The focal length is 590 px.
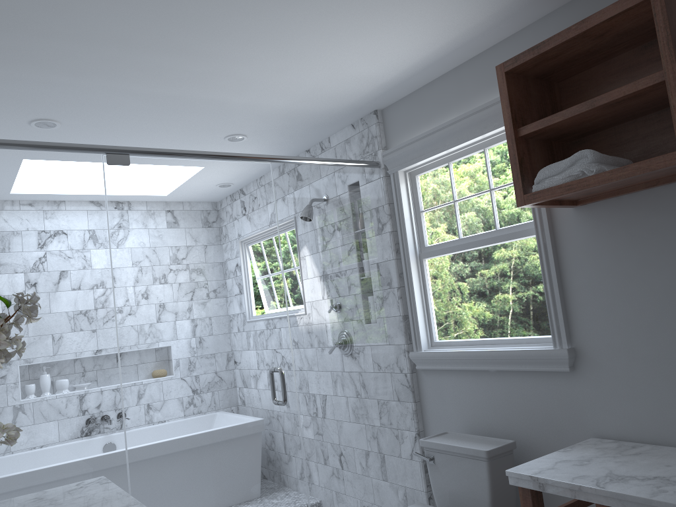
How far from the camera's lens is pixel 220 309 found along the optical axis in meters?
7.12

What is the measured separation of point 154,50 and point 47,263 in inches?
198

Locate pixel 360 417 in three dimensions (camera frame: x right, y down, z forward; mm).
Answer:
(223, 1603, 5720)

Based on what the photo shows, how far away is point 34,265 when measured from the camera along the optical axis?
658 cm

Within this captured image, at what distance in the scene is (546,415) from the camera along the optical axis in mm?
2595

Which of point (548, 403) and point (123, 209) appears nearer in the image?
point (548, 403)

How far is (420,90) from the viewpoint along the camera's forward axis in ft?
10.4

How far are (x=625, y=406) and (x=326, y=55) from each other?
193 cm

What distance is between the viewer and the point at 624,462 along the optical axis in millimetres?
2022

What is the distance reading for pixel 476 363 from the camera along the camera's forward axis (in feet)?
9.43

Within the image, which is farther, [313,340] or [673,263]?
[313,340]

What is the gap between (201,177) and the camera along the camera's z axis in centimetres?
738

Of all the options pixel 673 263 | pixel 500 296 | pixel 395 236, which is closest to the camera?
pixel 673 263

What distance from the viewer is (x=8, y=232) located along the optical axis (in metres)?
6.72

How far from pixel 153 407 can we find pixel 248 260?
83.4 inches

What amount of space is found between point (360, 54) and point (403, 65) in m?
0.28

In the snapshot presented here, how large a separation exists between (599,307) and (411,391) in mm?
1244

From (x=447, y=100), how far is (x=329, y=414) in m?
3.74

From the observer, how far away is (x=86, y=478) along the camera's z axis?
496 cm

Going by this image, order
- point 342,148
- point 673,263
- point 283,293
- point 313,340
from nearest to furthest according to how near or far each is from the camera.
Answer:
point 673,263 < point 342,148 < point 313,340 < point 283,293

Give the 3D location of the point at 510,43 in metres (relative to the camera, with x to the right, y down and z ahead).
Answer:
(0.79, -0.96, 2.67)

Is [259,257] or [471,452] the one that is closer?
[471,452]

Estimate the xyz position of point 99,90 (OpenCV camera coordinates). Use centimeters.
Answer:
(-111, -76, 272)
